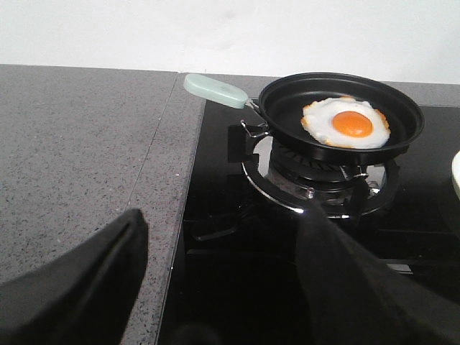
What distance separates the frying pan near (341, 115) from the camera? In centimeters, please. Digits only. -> 36.9
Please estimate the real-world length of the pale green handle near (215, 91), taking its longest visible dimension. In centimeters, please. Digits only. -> 6.8
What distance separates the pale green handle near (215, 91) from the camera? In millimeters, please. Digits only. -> 346
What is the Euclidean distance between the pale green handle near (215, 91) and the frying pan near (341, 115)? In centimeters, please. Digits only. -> 13.4
